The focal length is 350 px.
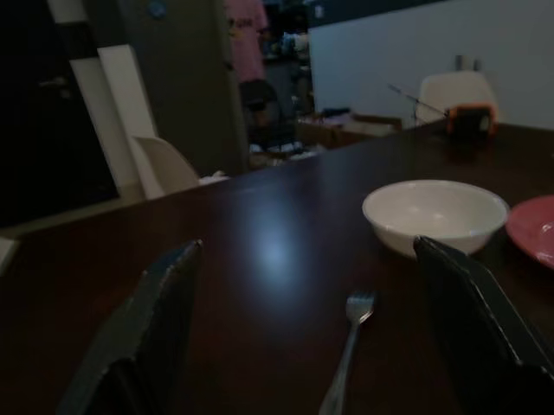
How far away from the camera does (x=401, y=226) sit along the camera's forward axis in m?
0.43

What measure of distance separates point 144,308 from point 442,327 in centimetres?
7.2

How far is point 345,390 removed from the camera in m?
0.25

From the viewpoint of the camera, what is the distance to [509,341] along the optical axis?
0.07 metres

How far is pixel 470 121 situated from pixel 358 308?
607 millimetres

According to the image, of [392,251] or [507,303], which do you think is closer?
[507,303]

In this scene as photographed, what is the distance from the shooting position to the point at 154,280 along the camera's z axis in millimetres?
83

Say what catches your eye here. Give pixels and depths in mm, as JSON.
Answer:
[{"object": "bowl", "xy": [435, 214], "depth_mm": 426}, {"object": "fork", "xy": [344, 359], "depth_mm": 273}]

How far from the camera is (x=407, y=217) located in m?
0.43

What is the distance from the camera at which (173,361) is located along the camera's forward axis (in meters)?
0.08

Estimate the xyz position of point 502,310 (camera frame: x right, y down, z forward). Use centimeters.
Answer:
(4.5, 2.1, 7.3)

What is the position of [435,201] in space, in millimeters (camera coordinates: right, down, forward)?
(185, -9, 434)

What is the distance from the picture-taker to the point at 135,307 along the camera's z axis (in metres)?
0.07

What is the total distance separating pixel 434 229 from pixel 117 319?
1.324 ft

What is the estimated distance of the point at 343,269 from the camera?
14.98 inches

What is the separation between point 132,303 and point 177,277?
0.042 ft

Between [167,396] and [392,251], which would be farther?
[392,251]
